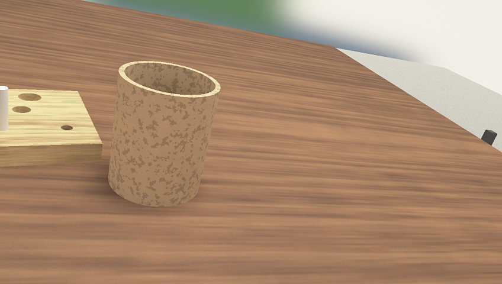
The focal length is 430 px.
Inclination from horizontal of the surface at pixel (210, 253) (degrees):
0
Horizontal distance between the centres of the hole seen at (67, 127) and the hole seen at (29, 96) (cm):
5.8
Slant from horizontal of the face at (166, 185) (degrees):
89
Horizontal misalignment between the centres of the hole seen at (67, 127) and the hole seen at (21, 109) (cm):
4.0
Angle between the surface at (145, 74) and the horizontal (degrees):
90
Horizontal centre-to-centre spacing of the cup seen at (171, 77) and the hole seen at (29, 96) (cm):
12.7
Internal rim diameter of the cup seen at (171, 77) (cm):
5.5
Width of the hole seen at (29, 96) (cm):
1.6
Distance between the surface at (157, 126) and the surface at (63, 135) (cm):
8.7
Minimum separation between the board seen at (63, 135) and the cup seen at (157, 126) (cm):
1.1
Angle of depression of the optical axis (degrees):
24
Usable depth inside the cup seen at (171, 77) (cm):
7.1
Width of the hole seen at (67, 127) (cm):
0.8
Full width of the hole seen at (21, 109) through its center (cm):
1.2
